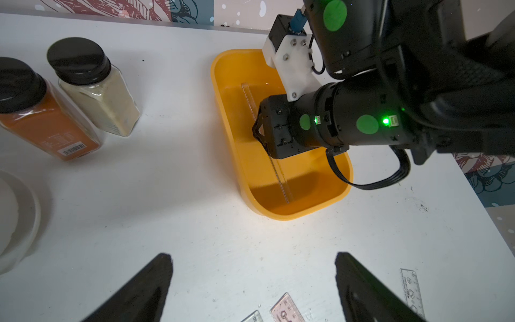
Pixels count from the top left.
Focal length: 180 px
alignment offset from the gripper axis to the box at column 228, row 134: Left: 3.2 cm, up: 1.1 cm.
distance from camera to the box at column 228, row 134: 22.2 cm.
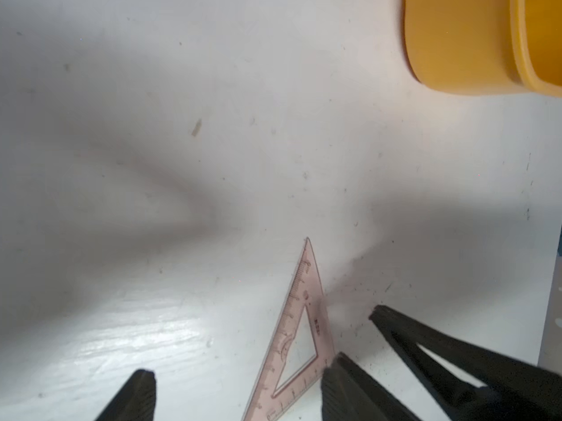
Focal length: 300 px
alignment offset from the gripper axis to the yellow storage box at column 465, row 18: Right: 12.3 cm, up: 10.2 cm.
distance from camera to the yellow storage box at column 465, row 18: 16.4 cm.
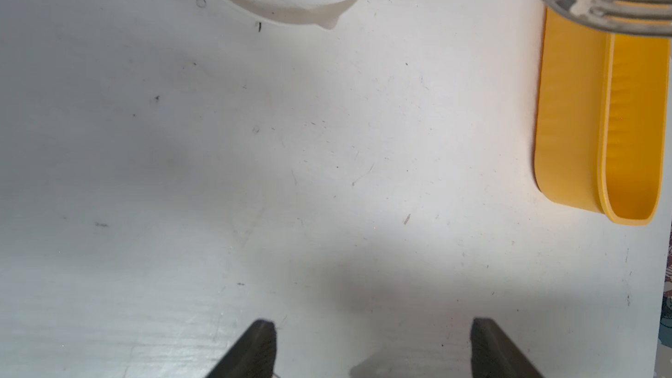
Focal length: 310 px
distance from camera to the storage box at column 568, row 125: 27.4 cm.
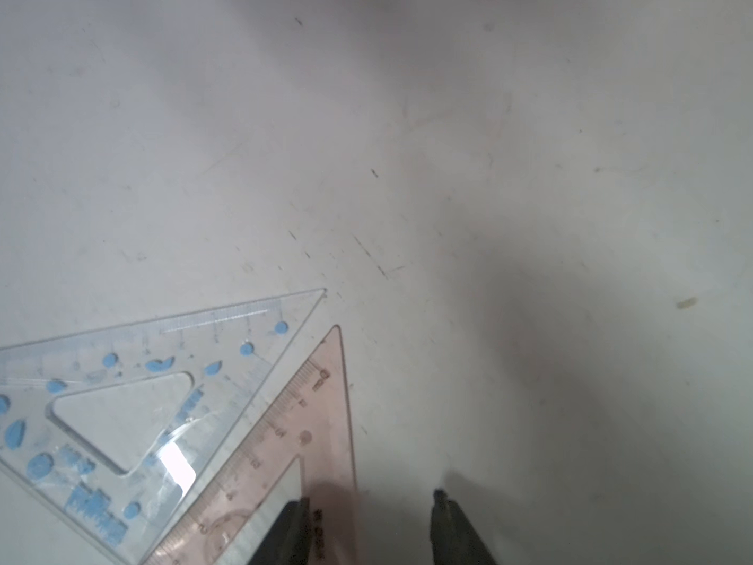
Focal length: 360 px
distance from camera to the pinkish set square at column 333, row 420: 10.3 cm.
